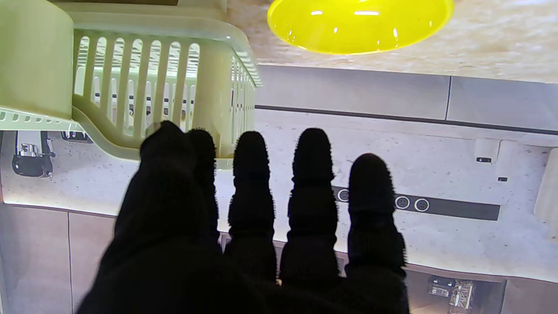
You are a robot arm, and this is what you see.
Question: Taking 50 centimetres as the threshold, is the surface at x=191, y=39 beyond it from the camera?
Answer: no

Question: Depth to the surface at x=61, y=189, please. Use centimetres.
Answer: 65.4 centimetres

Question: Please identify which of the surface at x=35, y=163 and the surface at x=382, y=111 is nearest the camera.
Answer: the surface at x=382, y=111

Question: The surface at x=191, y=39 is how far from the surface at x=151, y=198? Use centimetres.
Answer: 21.9 centimetres

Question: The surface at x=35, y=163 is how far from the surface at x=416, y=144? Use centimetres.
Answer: 96.3 centimetres

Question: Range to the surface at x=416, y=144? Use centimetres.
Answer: 50.0 centimetres

